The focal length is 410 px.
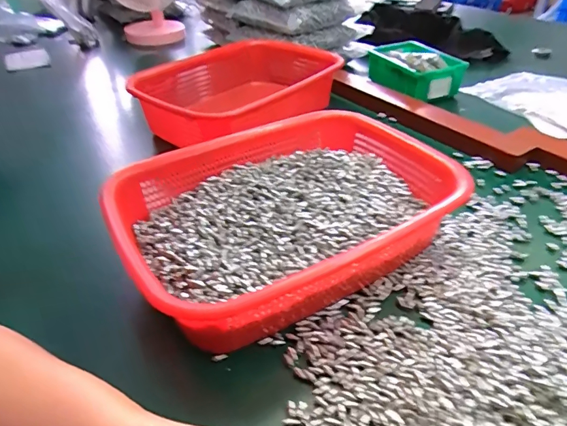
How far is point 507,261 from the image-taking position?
0.37 m

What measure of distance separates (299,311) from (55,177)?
92.8cm

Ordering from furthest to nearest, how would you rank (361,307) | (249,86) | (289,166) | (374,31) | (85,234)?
(85,234), (374,31), (249,86), (289,166), (361,307)

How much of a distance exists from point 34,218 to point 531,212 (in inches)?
47.50

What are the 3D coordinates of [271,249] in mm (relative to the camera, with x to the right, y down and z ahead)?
(-10, 31, 348)

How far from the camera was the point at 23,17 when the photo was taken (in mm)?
915

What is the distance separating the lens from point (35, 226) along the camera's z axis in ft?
3.88

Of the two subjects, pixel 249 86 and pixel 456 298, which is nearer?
pixel 456 298

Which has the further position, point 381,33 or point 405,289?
point 381,33

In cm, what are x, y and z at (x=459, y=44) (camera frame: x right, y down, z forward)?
(35.1, -33.7, 82.9)

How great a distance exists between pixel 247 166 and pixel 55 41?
2.631 feet

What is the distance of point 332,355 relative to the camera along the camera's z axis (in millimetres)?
298

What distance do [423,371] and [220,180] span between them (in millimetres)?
244

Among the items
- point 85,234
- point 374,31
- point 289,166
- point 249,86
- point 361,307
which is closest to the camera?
point 361,307

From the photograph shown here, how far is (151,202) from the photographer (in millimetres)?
398

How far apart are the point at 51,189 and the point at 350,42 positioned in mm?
821

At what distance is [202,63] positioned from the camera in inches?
25.12

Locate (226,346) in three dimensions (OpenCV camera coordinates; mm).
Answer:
(-40, 95, 293)

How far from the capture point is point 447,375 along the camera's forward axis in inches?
11.10

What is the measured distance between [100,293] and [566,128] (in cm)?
131.4

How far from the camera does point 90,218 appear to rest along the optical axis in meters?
1.14

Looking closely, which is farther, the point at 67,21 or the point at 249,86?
the point at 67,21

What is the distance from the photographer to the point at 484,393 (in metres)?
0.26
